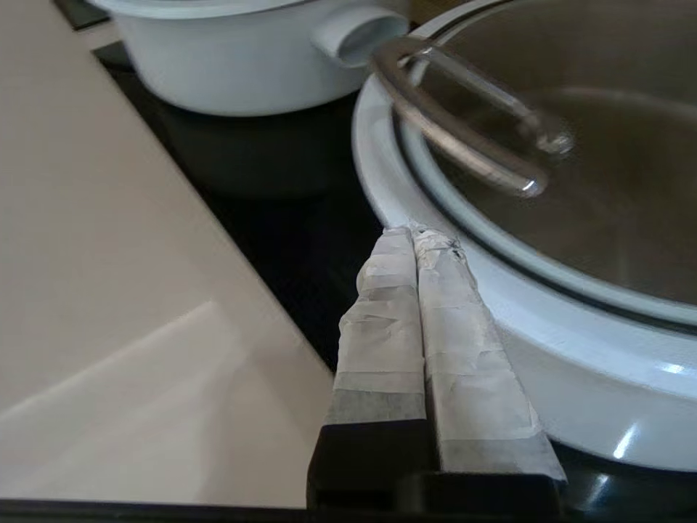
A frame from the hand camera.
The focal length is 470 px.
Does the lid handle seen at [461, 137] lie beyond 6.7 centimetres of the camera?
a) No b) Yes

b

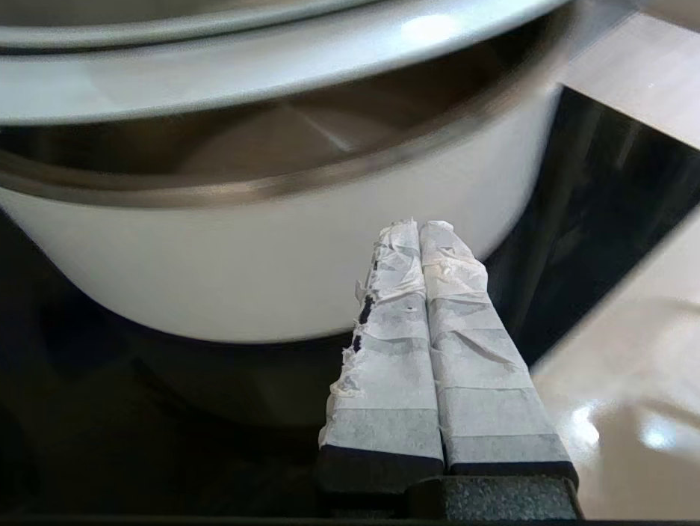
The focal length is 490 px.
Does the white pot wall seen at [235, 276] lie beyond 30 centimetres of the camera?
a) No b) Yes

a

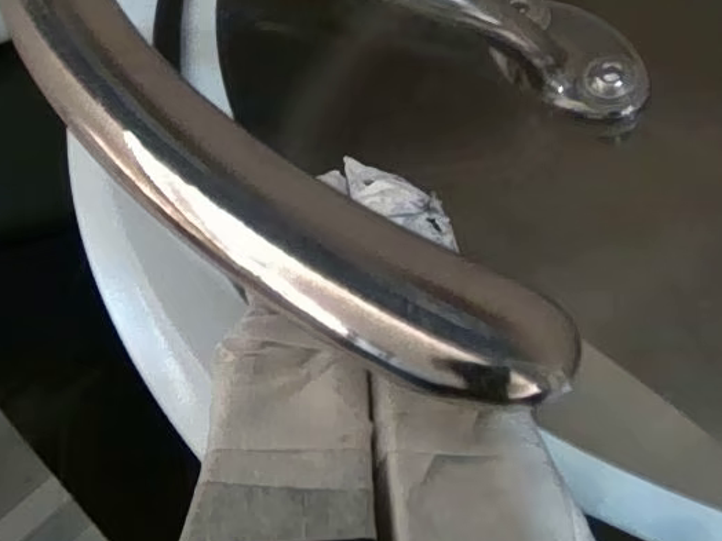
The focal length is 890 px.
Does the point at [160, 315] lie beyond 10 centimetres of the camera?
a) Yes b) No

a

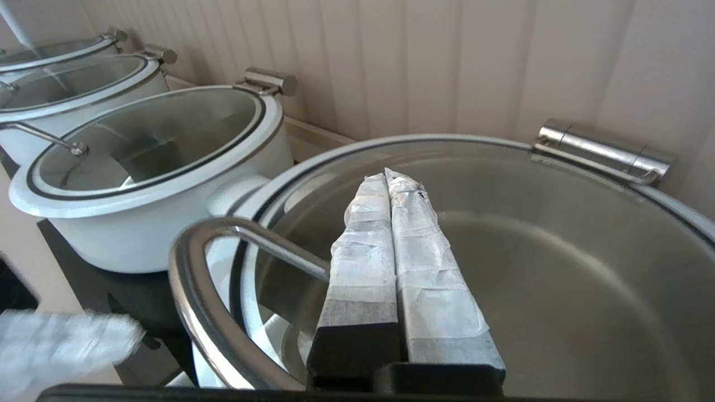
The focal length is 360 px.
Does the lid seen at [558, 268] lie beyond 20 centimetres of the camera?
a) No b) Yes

b

